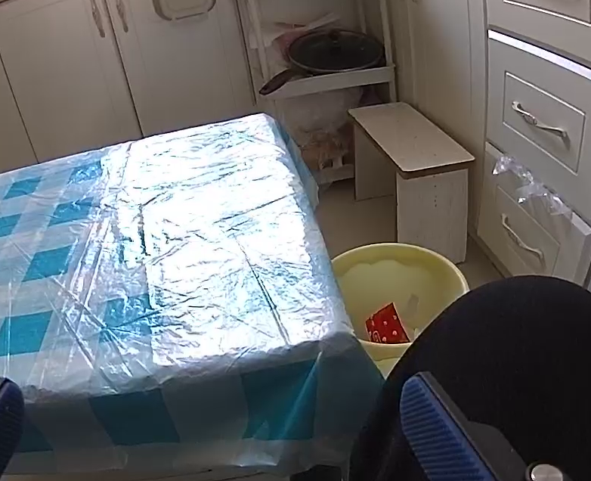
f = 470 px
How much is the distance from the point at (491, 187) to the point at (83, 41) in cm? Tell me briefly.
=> Somewhere around 114 cm.
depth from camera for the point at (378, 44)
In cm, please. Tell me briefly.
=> I'd estimate 121 cm.
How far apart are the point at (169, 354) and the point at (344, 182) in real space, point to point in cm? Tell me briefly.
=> Close to 110 cm.
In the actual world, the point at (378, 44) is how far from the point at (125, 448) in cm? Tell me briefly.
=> roughly 120 cm
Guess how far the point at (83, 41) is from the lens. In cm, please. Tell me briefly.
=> I'd estimate 116 cm.
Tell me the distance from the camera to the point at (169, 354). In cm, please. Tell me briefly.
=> Roughly 32 cm.
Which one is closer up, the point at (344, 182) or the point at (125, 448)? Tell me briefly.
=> Pretty sure it's the point at (125, 448).
